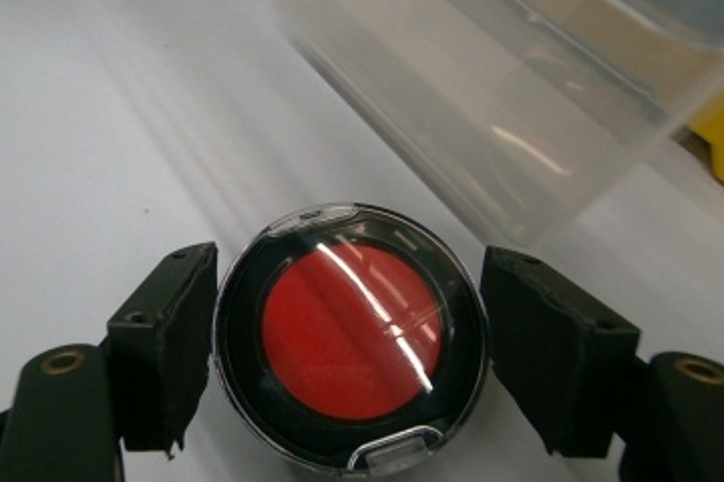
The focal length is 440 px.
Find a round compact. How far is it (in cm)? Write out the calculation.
Position in the image: (350, 318)
Edges: (214, 340), (485, 340)
Apparent span = 485 - 214 = 271 px
Actual span ≈ 5.4 cm
Depth = focal length · actual span / apparent span = 440 · 5.4 / 271 = 8.8 cm
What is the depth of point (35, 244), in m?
0.134
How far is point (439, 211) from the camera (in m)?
0.138
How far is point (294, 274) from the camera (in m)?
0.090
